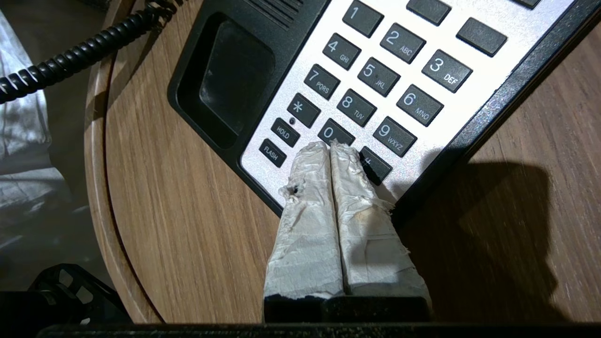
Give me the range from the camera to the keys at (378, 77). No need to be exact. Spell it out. Five inches.
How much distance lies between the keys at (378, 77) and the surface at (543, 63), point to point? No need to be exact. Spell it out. Two inches.
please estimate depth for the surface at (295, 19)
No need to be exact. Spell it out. Six inches.
